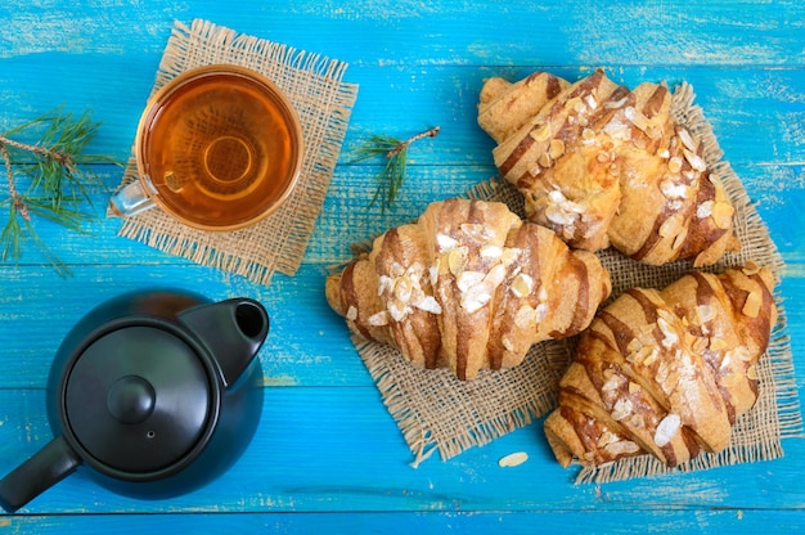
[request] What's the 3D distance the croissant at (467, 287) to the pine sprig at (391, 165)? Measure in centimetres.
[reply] 9.9 centimetres
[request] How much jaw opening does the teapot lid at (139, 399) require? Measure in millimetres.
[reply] 67 millimetres
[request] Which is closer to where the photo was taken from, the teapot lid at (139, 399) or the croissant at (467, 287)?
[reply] the teapot lid
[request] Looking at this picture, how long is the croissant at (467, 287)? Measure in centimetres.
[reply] 14.4 centimetres
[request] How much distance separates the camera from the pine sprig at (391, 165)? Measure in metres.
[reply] 0.609 metres
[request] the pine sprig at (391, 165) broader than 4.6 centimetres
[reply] no
